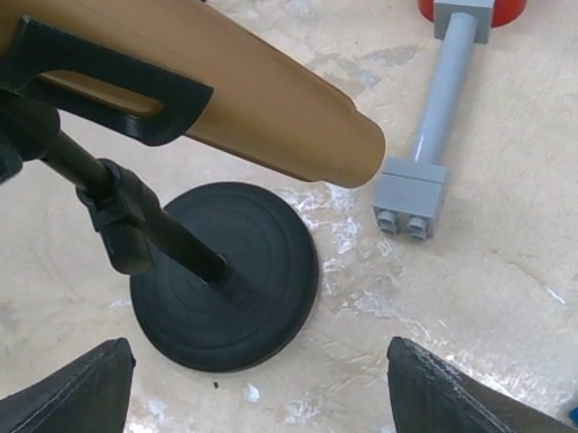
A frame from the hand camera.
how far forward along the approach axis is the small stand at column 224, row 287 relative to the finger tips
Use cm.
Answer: 14.3 centimeters more.
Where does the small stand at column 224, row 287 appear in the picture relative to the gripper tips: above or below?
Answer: The small stand at column 224, row 287 appears above the gripper tips in the picture.
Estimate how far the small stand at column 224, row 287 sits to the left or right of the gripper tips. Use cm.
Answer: My estimate is 1.9 centimeters to the left.
